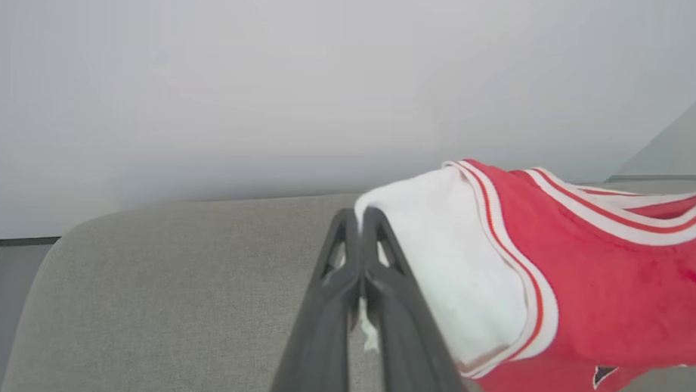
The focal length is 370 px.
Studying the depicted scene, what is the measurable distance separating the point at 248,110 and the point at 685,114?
688 millimetres

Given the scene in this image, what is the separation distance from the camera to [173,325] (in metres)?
0.404

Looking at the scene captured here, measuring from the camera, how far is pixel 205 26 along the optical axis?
0.385m

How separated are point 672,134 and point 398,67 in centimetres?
53.3

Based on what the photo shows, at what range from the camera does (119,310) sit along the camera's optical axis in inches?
16.05

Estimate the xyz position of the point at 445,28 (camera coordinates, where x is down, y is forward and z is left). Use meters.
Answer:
(-0.189, 0.402, -0.110)

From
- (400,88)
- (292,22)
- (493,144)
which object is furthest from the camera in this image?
(493,144)

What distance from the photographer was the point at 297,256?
45.2 cm

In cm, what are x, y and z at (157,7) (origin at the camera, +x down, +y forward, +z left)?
(-19.2, 36.5, 19.4)

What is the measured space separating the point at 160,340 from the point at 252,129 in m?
0.282

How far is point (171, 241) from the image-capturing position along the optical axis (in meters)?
0.453

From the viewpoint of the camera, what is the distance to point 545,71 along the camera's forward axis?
465mm

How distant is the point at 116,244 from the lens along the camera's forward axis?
17.66 inches

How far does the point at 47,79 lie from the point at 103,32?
0.115m

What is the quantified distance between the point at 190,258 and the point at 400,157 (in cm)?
34.0

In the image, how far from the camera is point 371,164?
61.6cm

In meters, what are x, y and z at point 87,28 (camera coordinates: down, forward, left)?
(-0.177, 0.382, 0.277)

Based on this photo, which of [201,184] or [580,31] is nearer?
[580,31]

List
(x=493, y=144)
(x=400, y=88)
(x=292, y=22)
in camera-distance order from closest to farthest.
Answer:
(x=292, y=22) → (x=400, y=88) → (x=493, y=144)

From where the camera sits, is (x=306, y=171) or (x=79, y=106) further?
(x=306, y=171)

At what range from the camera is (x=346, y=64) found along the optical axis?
440 millimetres

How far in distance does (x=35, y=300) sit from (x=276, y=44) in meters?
0.383

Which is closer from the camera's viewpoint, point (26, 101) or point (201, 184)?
point (26, 101)
